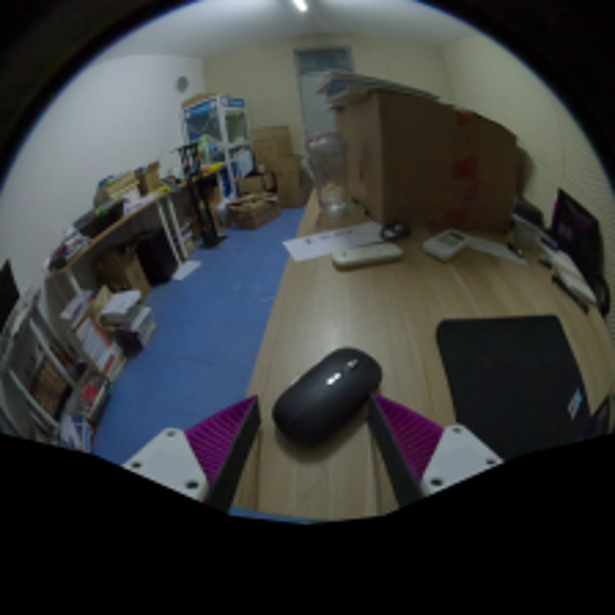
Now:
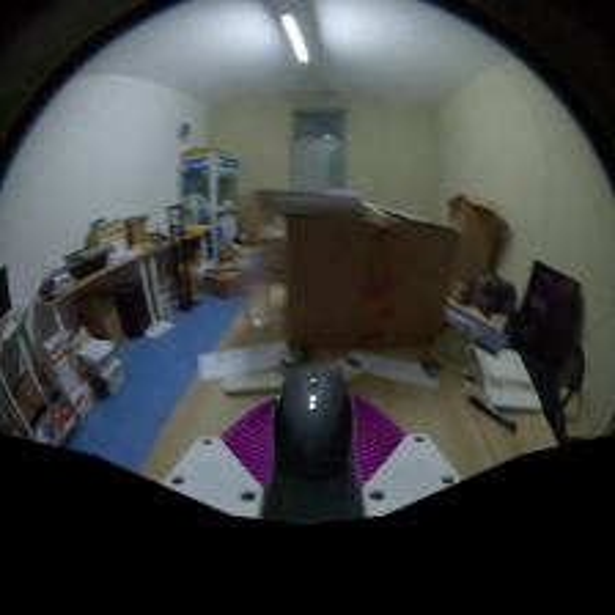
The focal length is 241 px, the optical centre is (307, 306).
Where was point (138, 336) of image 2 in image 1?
[165, 281]
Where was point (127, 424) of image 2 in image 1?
[166, 374]
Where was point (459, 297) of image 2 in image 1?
hidden
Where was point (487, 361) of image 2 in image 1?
[552, 254]
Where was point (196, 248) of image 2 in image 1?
[213, 186]
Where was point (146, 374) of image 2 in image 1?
[181, 316]
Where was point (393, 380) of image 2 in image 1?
[493, 255]
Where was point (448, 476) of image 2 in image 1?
on the gripper
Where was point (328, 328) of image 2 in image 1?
[423, 202]
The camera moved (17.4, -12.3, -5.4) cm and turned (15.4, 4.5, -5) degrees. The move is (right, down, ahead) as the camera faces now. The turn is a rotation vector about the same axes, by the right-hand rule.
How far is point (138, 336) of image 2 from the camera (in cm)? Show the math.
Match in image 1: (165, 281)
Lens distortion: too large to triangulate
Depth by eye ~ 187.0 cm
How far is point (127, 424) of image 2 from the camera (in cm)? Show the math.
Match in image 1: (166, 374)
Lens distortion: too large to triangulate
Depth by eye ~ 98.2 cm
